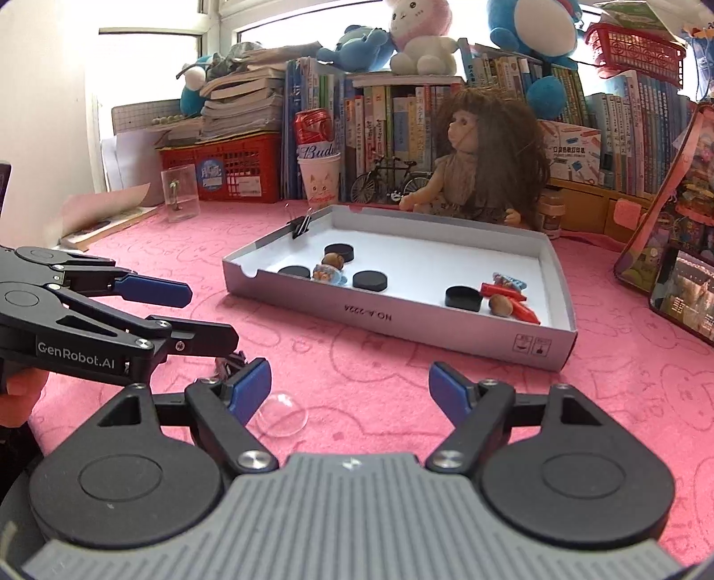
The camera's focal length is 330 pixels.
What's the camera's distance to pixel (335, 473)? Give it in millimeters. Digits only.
53

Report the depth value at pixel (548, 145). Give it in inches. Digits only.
17.5

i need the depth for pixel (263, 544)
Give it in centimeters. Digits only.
3.5

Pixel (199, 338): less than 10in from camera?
Yes

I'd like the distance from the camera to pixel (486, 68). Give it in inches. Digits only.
18.9

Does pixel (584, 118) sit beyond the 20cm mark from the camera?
Yes

